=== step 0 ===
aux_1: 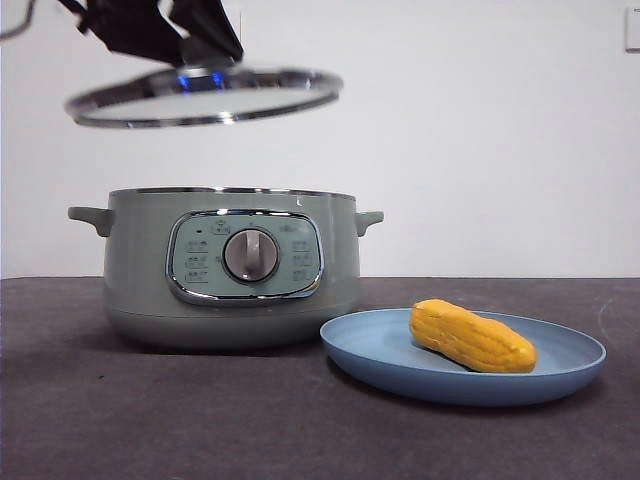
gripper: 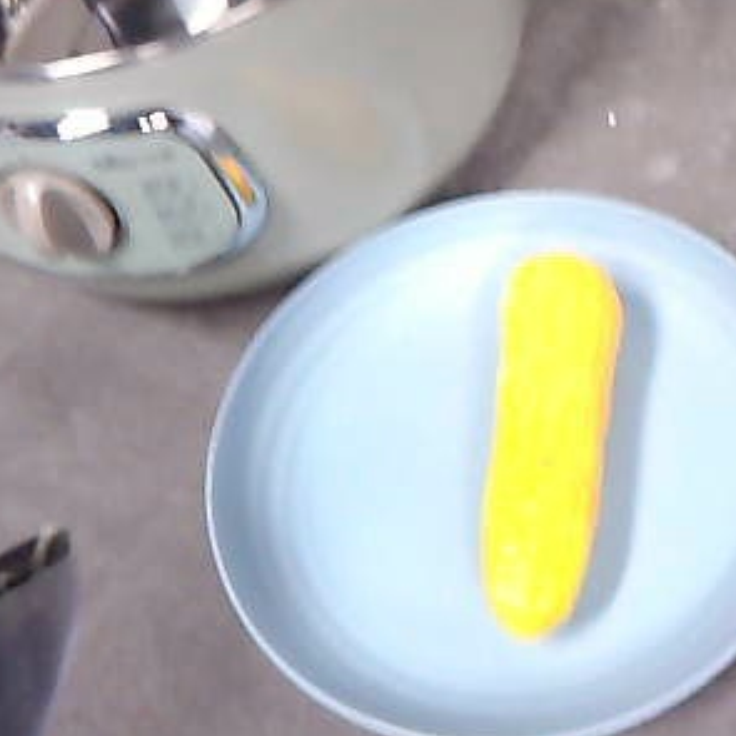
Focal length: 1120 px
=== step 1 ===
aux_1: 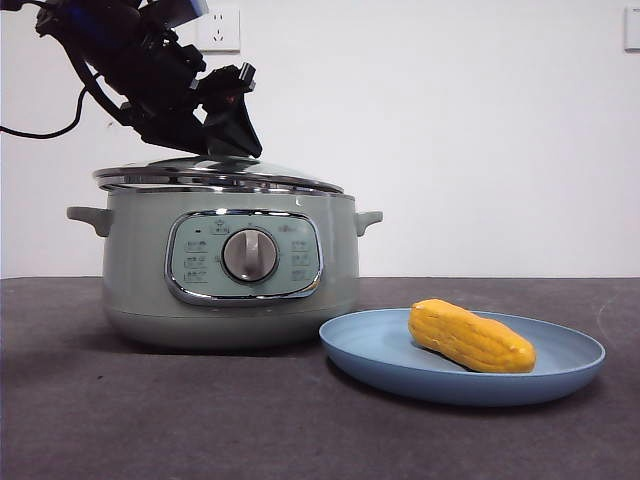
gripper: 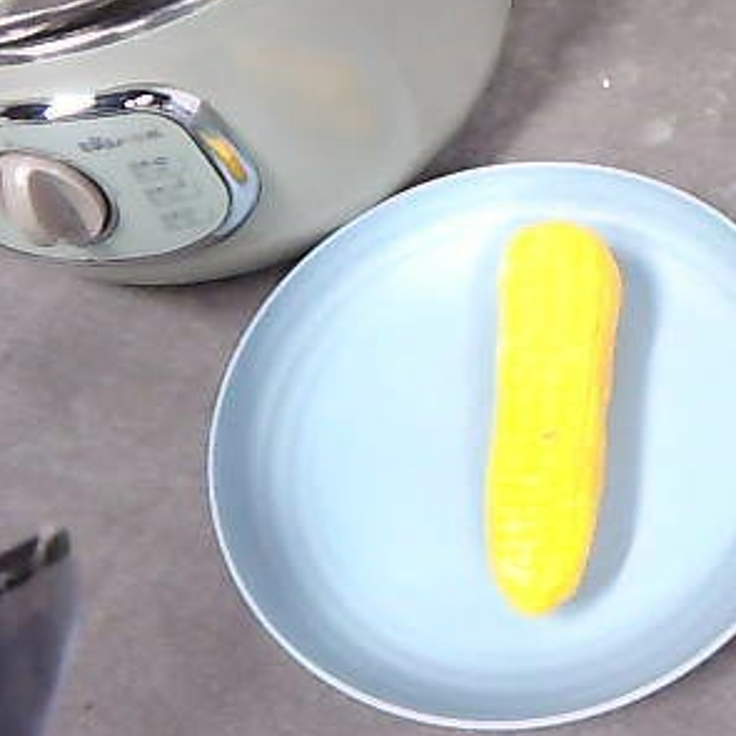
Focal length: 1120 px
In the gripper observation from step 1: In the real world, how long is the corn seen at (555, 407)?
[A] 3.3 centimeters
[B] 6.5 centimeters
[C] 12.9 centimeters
C
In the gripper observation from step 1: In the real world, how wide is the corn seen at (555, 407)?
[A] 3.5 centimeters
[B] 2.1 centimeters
A
